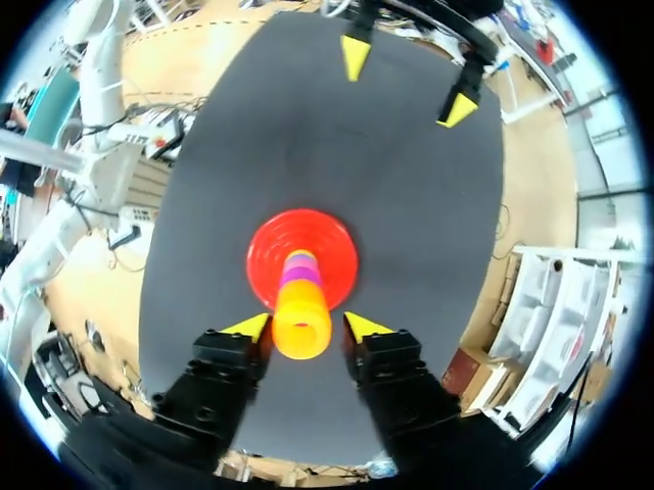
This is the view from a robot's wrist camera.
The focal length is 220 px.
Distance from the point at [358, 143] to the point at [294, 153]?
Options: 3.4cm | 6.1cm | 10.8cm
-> 10.8cm
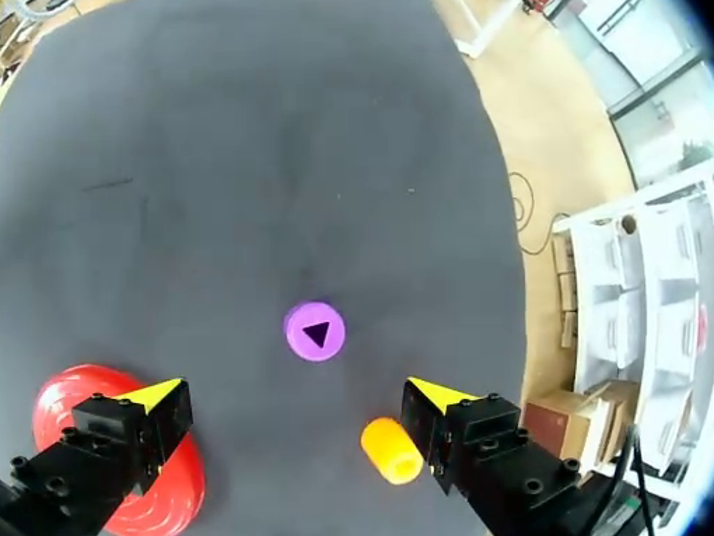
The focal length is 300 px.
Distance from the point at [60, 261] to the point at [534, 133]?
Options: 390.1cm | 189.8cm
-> 189.8cm
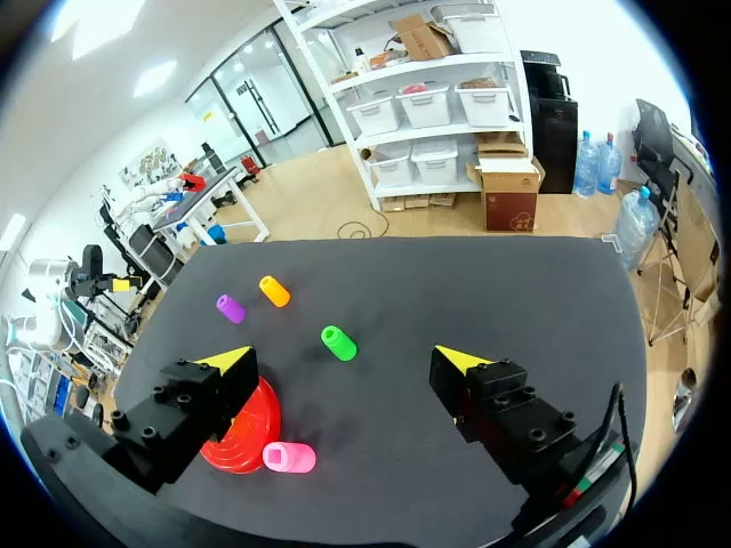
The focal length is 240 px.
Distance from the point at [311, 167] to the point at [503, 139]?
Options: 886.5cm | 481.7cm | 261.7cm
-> 261.7cm
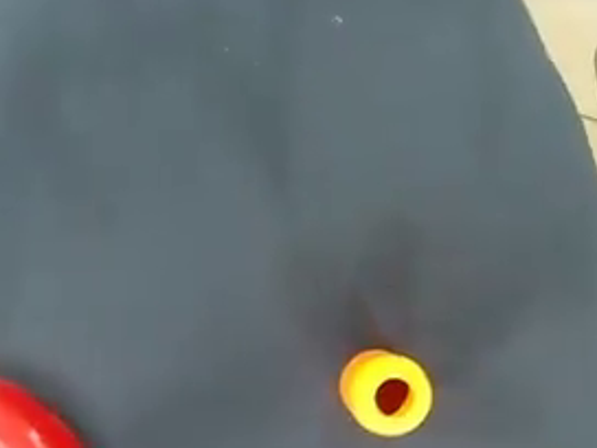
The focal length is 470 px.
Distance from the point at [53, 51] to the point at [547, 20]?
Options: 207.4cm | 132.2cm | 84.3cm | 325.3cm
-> 132.2cm
